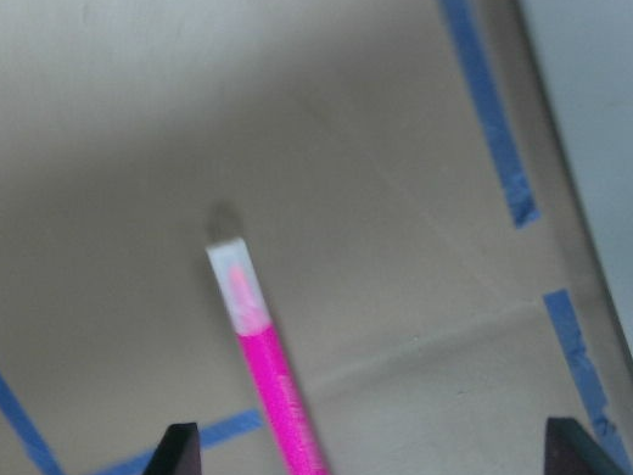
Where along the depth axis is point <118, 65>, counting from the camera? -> 26.5 cm, roughly.
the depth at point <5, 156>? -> Estimated at 27.9 cm.
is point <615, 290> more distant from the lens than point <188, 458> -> yes
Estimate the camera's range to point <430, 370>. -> Roughly 30.1 cm.
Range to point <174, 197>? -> Its depth is about 28.0 cm.
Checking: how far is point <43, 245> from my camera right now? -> Roughly 29.1 cm.
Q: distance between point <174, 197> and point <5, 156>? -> It's about 8.5 cm.
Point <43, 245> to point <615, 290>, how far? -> About 29.0 cm, straight-line.
